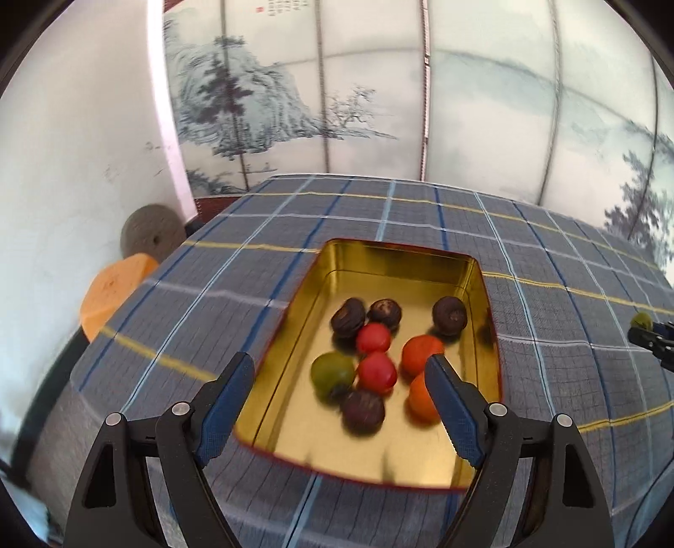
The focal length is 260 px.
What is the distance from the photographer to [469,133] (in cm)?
70.5

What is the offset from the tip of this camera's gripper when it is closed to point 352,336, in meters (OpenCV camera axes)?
(0.014, 0.012, 0.105)

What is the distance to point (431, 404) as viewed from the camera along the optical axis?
16.5 centimetres

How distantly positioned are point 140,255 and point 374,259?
843 millimetres

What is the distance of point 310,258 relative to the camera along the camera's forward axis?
0.354 m

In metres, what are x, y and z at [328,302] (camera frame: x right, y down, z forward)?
(-0.010, 0.019, 0.288)

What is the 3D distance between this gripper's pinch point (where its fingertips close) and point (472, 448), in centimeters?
8.3

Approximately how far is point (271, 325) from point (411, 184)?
48.3 centimetres

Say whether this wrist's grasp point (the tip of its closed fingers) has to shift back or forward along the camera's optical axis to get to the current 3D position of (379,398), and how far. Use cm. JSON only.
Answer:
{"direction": "forward", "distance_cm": 5.1}

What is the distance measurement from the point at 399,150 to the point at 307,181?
48.2 cm

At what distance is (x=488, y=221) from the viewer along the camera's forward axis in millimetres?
429

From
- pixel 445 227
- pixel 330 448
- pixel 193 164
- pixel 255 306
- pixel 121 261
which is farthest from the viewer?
pixel 193 164

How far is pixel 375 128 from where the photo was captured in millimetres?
879

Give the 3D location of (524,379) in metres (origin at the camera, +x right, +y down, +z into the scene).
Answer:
(0.181, 0.091, 0.192)

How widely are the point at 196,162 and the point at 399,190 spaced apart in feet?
4.525

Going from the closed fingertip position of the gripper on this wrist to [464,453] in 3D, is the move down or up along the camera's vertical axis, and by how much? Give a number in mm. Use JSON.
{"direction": "down", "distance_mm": 20}

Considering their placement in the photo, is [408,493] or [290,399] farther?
[290,399]

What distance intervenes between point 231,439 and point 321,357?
10.4cm

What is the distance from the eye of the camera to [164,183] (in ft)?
4.273

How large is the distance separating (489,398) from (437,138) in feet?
2.890

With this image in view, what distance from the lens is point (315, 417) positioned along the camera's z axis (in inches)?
7.47

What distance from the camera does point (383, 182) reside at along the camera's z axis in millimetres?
580

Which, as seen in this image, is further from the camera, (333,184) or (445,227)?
(333,184)

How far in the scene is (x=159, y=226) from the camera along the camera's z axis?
126.1 centimetres

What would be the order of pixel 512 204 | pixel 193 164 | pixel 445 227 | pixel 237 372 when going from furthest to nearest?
pixel 193 164
pixel 512 204
pixel 445 227
pixel 237 372

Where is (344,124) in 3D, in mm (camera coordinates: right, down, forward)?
(27, -687, 953)
